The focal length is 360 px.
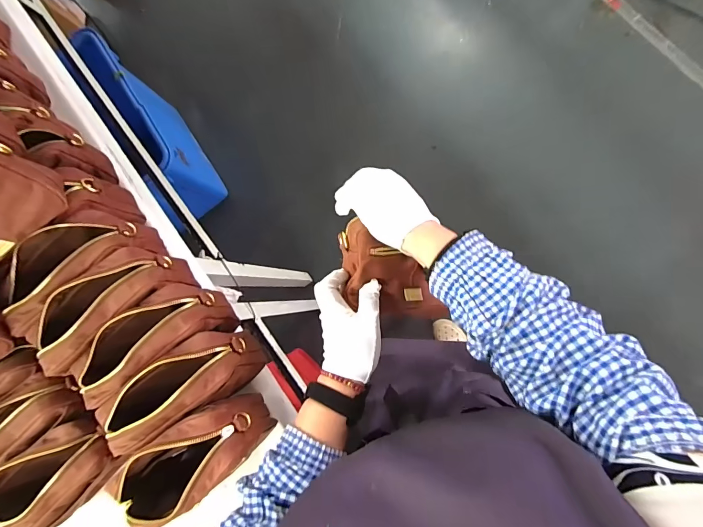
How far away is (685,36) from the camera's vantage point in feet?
4.00

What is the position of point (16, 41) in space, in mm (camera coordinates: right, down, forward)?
(-578, -383, 641)

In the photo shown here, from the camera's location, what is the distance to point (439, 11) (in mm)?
1401

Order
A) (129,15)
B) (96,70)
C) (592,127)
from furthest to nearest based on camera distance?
(129,15), (592,127), (96,70)

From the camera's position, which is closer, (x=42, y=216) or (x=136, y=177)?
(x=42, y=216)

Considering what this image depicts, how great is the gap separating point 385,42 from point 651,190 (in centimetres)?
114.0

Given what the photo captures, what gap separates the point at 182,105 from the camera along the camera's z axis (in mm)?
1463

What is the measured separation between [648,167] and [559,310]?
1.36 m

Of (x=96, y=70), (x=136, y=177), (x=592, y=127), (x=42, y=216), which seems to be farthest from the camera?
(x=592, y=127)

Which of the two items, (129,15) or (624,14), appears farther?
(129,15)

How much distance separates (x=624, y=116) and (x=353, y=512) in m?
1.58

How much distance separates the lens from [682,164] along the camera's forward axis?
47.91 inches

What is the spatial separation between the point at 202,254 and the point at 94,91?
1.519 feet

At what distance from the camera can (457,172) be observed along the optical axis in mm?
1408

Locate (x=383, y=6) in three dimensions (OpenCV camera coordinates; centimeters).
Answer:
(12.5, -98.7, 141.1)

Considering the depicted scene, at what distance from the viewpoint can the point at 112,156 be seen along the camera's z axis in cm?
60.7

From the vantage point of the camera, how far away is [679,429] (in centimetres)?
22.8

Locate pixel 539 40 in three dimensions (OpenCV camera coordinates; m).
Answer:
(0.699, -0.827, 1.356)

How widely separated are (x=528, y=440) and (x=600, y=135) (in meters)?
1.48

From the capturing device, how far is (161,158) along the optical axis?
1.02m

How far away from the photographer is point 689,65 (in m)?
1.12

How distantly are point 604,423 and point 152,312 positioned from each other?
1.632 feet
